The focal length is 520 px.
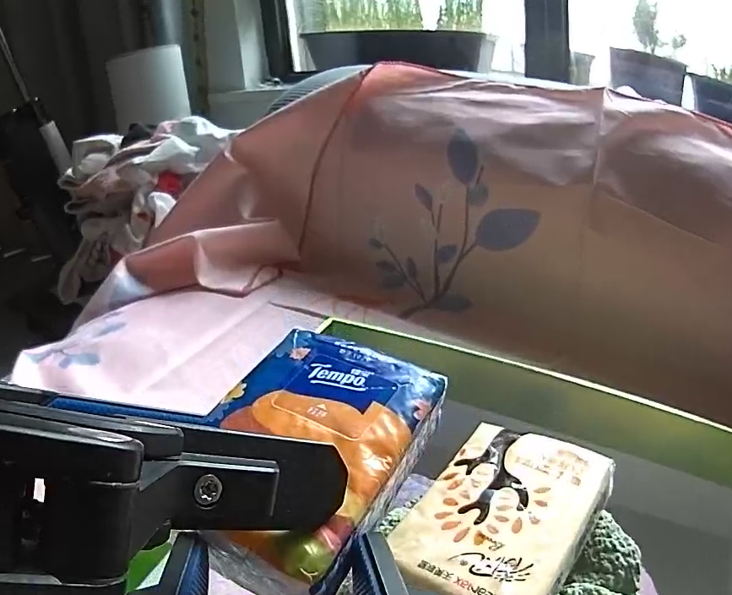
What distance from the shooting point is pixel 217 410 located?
126mm

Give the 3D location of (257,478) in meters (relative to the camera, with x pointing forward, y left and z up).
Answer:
(0.083, 0.018, -0.030)

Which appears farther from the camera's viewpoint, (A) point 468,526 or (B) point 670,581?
(B) point 670,581

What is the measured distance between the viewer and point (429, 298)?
0.499 m

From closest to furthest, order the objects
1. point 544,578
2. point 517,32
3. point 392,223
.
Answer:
point 544,578 < point 392,223 < point 517,32

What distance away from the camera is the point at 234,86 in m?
1.181

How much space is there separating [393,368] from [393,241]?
376 millimetres

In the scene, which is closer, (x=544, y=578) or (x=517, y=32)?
(x=544, y=578)

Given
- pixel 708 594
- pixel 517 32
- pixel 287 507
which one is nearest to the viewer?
pixel 287 507

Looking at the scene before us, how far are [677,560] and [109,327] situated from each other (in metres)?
0.461

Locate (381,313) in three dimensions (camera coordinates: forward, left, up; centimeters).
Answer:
(43.5, -1.3, -1.3)

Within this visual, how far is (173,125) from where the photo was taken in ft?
1.887

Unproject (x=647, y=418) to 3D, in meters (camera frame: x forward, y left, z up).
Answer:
(0.229, -0.143, -0.051)

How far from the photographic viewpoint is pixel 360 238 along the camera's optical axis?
1.711 ft

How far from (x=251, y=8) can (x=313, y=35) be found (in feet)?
0.555

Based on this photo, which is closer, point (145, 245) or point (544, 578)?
point (544, 578)

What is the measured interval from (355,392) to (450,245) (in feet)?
1.193

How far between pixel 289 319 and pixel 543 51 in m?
0.866

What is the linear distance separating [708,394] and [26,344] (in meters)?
1.444

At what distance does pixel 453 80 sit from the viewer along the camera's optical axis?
0.500 metres

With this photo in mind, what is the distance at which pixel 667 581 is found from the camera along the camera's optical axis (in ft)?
0.684

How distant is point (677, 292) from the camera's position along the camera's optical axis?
1.189 ft

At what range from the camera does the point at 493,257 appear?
1.490 ft
